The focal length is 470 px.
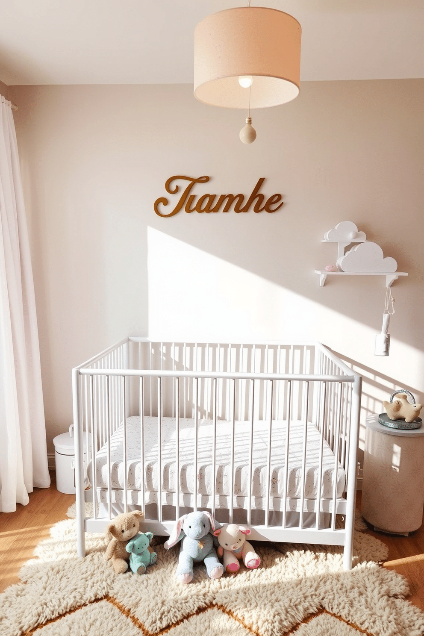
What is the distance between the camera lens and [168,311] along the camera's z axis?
296 centimetres

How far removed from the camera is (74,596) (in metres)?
1.85

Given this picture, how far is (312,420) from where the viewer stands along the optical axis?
9.39 ft

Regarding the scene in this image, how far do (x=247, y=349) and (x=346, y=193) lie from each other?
111 centimetres

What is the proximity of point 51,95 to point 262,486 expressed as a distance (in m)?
2.55

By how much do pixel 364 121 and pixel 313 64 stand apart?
1.55 ft

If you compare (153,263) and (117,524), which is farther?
(153,263)

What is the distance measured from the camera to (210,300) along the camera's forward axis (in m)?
2.93

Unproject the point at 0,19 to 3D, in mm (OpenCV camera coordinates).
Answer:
(-945, -1332, 2102)

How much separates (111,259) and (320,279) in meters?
1.29

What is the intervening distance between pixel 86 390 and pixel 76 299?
908 millimetres

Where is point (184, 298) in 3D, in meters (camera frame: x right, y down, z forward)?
(-0.17, -0.12, 2.94)

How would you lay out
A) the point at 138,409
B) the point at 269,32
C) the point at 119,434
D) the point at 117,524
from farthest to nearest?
the point at 138,409 → the point at 119,434 → the point at 117,524 → the point at 269,32

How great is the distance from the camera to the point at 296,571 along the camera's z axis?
6.64 feet

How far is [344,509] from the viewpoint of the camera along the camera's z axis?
211cm

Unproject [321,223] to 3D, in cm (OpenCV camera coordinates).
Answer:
(65, -56, 282)

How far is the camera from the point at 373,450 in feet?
7.90

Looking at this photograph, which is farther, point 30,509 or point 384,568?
point 30,509

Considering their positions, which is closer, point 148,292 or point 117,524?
point 117,524

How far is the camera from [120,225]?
293 cm

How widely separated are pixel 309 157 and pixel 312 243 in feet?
1.67

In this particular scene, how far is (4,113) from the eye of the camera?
8.57 ft

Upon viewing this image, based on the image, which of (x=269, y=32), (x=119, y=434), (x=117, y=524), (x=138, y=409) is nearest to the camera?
(x=269, y=32)
